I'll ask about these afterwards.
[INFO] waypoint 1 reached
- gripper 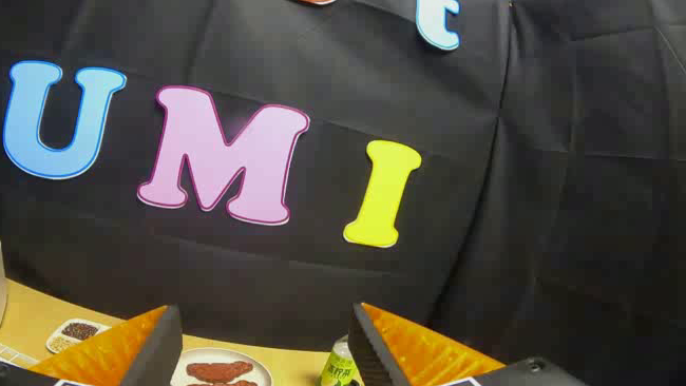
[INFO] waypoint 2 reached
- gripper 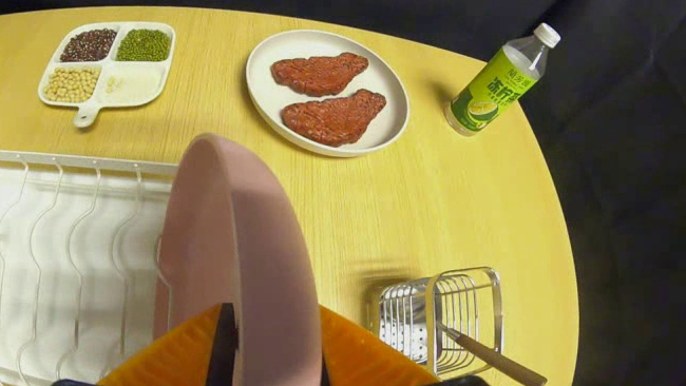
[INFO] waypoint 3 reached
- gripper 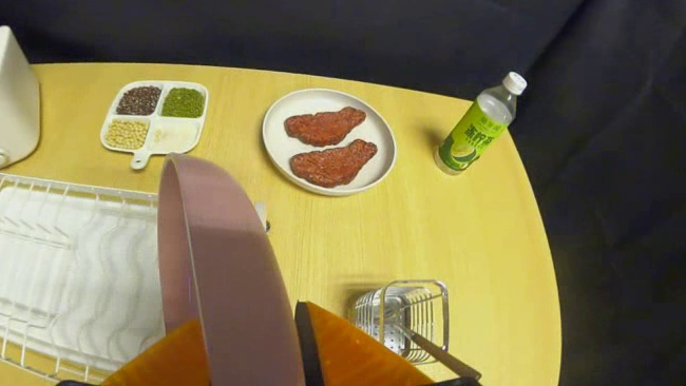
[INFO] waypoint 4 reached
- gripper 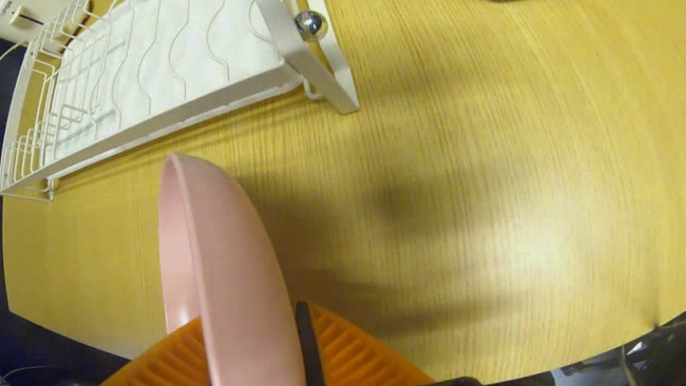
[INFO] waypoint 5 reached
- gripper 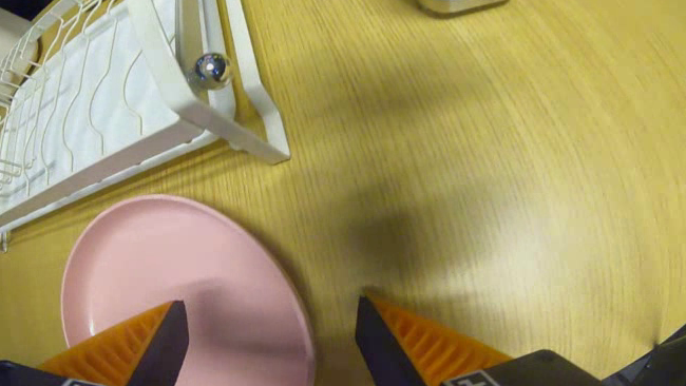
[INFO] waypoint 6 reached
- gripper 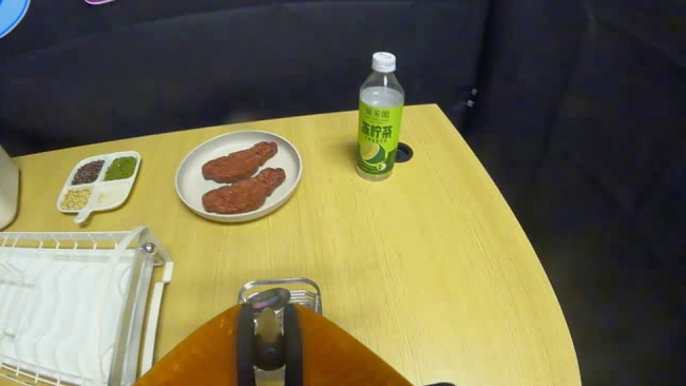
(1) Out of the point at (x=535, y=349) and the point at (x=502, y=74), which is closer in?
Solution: point at (x=535, y=349)
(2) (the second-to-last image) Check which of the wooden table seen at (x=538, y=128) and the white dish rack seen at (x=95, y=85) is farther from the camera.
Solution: white dish rack
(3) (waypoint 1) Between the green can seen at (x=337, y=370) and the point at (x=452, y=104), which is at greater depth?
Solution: point at (x=452, y=104)
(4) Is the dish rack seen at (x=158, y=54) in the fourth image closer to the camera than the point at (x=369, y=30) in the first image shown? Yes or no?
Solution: Yes.
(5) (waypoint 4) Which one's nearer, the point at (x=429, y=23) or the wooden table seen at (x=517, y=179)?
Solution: wooden table seen at (x=517, y=179)
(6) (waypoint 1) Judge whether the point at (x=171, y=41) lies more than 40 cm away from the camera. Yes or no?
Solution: Yes.
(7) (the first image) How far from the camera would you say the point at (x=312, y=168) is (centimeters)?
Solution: 79.5
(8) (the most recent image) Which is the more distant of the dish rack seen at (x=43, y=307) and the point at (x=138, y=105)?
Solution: point at (x=138, y=105)
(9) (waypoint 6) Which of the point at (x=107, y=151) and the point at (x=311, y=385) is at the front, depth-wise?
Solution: point at (x=311, y=385)
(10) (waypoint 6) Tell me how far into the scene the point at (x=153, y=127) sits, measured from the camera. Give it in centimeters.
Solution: 66.0
